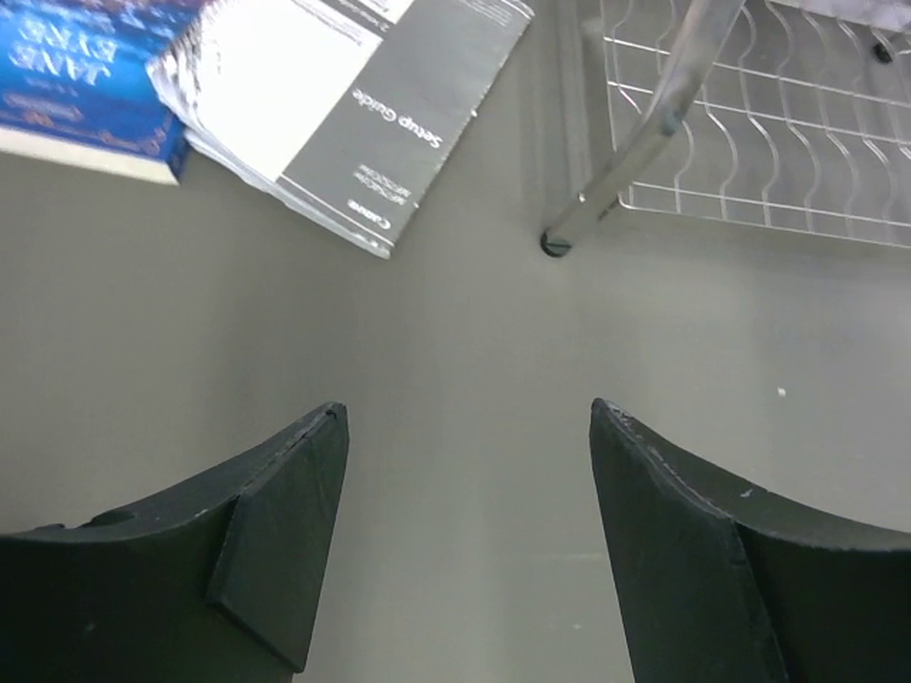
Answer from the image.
Question: From the point of view of a person staring straight into this camera, is the blue book toward their right or left?
Answer: Right.

Question: To carry something from the blue book over to the grey booklet, which direction in the camera image does the arm travel, right or left?
Answer: Right.

